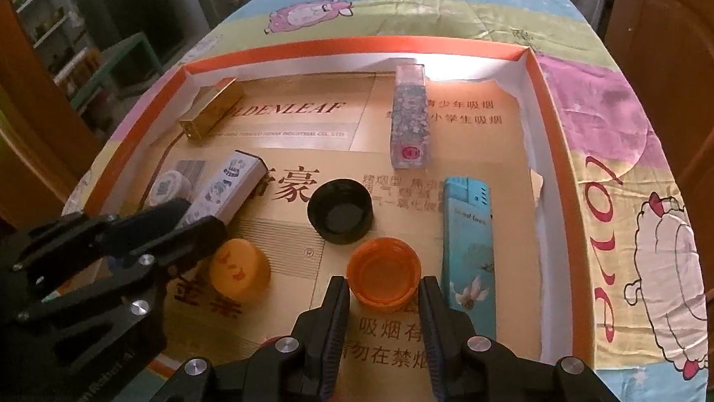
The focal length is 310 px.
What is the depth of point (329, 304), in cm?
9.9
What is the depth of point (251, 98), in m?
0.223
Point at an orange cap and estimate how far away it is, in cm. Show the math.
Location: (384, 271)
Opposite edges: (372, 310), (393, 238)
Apparent size = √((393 - 372)² + (310 - 238)²) = 75 px
True size ≈ 3.1 cm
Distance = focal length × true size / apparent size = 310 × 3.1 / 75 = 12.8 cm
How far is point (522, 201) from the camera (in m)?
0.147
